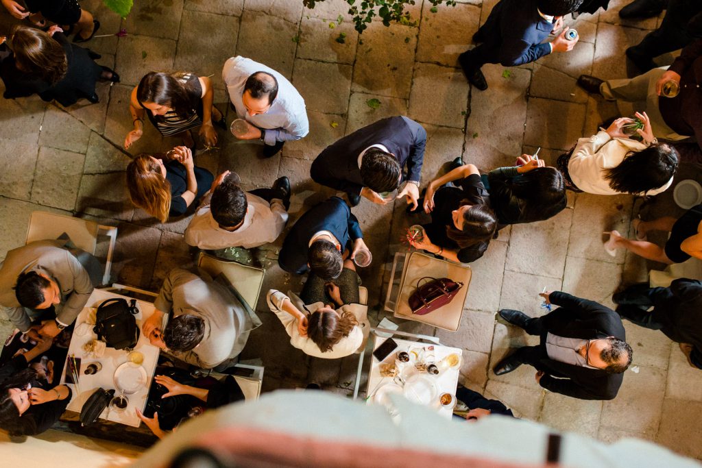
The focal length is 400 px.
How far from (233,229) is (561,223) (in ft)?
10.5

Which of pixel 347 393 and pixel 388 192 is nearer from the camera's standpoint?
pixel 388 192

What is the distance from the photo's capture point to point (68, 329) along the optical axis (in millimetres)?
3562

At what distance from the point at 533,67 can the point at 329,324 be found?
3328 millimetres

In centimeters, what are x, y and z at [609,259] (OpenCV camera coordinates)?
(260, 26, 405)

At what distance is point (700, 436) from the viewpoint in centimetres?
398

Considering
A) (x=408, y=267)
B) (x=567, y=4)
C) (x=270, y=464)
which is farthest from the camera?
(x=408, y=267)

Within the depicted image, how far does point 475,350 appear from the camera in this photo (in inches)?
159

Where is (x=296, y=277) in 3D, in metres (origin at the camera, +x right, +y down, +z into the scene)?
(-0.54, 0.44, 3.99)

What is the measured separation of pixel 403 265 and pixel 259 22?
110 inches

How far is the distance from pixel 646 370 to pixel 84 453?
5.18 metres

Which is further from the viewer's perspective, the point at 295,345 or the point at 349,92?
the point at 349,92

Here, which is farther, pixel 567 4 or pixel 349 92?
pixel 349 92

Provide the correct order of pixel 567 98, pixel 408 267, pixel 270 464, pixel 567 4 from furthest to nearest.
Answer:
pixel 567 98 > pixel 408 267 > pixel 567 4 > pixel 270 464

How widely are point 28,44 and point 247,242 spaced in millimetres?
2061

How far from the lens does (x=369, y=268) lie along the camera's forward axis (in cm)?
402

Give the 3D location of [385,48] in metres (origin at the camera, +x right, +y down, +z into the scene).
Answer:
(0.35, -1.88, 4.07)

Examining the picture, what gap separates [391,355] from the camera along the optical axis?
3.33 meters

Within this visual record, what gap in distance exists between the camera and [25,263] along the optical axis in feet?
9.78

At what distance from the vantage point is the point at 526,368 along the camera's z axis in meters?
4.03

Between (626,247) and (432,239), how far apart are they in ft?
6.47
